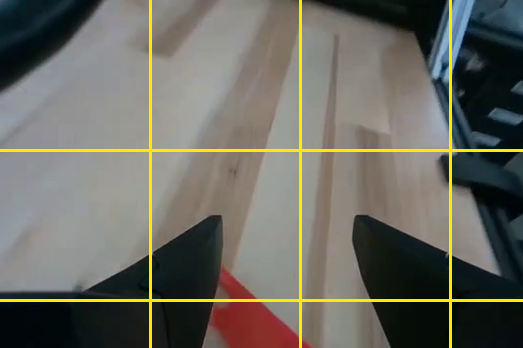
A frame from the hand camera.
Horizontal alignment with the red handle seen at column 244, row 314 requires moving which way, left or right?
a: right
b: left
b: left
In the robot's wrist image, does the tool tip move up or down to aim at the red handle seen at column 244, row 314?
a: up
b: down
b: down
